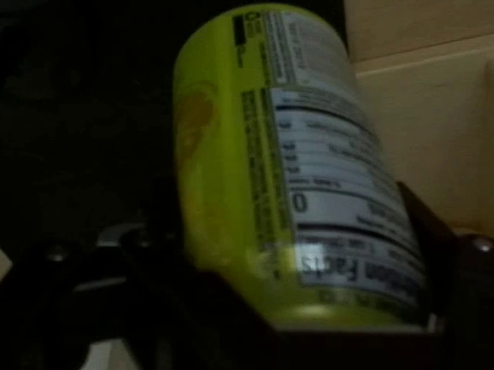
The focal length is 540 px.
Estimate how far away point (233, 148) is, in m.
0.132
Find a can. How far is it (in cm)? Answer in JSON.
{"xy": [299, 230], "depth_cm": 11.3}
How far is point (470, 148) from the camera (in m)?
0.461
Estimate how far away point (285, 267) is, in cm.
11.0
